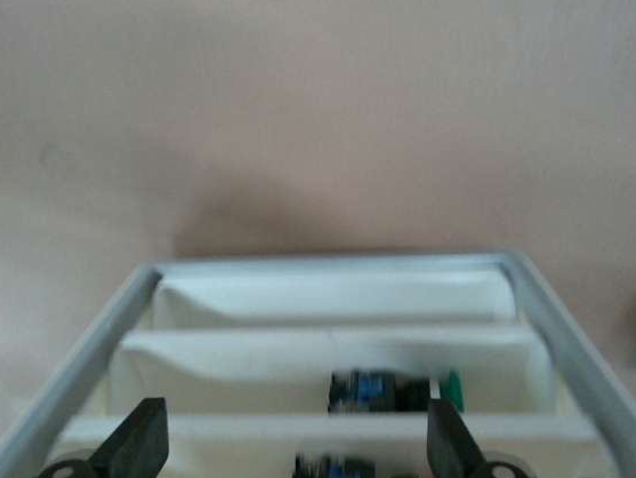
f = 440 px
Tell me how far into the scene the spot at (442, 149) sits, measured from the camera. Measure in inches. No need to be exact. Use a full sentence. The spot at (442, 149) appears at a camera distance of 11 in.
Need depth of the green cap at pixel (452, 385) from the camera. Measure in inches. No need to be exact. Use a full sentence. The camera depth at the green cap at pixel (452, 385) is 10 in.
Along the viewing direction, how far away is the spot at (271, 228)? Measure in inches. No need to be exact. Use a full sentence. In this image, the depth of the spot at (271, 228) is roughly 13 in.
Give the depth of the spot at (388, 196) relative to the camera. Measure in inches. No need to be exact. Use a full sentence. From the viewpoint of this photo, the spot at (388, 196) is 12 in away.
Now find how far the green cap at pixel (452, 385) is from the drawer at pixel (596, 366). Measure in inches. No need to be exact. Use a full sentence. The straight-line distance between the drawer at pixel (596, 366) and the green cap at pixel (452, 385) is 3 in.
